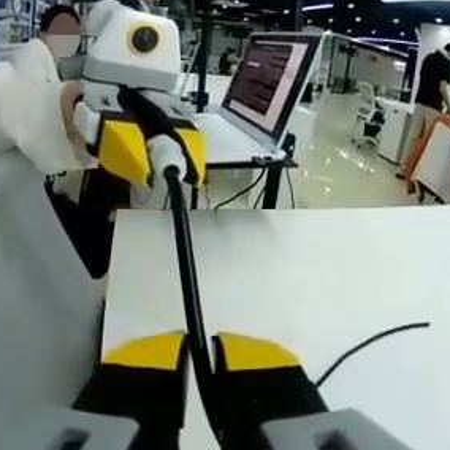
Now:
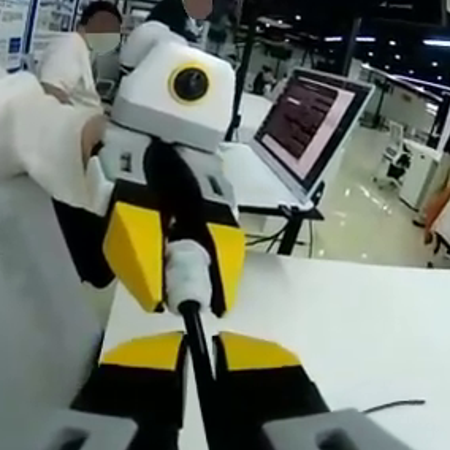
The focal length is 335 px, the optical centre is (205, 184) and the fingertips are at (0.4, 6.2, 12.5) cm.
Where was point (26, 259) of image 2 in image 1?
[19, 230]
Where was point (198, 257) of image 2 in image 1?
[172, 144]
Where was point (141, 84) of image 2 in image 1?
[105, 46]
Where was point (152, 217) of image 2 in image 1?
[133, 127]
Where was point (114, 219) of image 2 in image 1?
[106, 132]
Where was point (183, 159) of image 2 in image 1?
[147, 99]
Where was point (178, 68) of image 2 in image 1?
[132, 29]
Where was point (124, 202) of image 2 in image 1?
[110, 120]
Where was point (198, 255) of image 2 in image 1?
[171, 144]
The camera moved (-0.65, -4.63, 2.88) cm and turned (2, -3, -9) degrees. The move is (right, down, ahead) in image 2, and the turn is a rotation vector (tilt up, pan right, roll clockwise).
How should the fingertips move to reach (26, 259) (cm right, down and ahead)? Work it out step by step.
In image 1: (19, 230)
Lens distortion: too large to triangulate
Estimated depth ≈ 29.7 cm
Right of the camera ≈ -18.1 cm
Down from the camera ≈ 7.5 cm
From the fingertips = (right, down, depth) - fingertips = (-18.1, 7.5, 29.7) - (0.4, 6.2, 12.5) = (-18.5, 1.3, 17.2) cm
Between the fingers? no
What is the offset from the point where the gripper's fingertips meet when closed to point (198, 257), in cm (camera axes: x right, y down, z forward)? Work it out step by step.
In image 1: (172, 144)
Lens distortion: small
With the camera's turn undone = (172, 144) rotated by (-2, 3, 9) degrees = (195, 153)
Parallax in y = 153 - 257 = -104 px
Pixels from centre = 153 - 184 = -31 px
Depth = (focal length * move down - pixels from centre * move ahead) / parallax = (335 * (-4.63) - (-31) * 2.88) / (-104) = (-1551.05 - (-89.28)) / (-104) = -1461.77 / (-104) = 14.1 cm
Right of the camera = (x - centre x) * depth / focal length = (198 - 205) * 14.1 / 335 = -0.3 cm
Down from the camera = (y - centre y) * depth / focal length = (257 - 184) * 14.1 / 335 = 3.1 cm
From the fingertips = (right, down, depth) - fingertips = (-0.3, 3.1, 14.1) - (0.4, 6.2, 12.5) = (-0.7, -3.1, 1.6) cm
Between the fingers? no
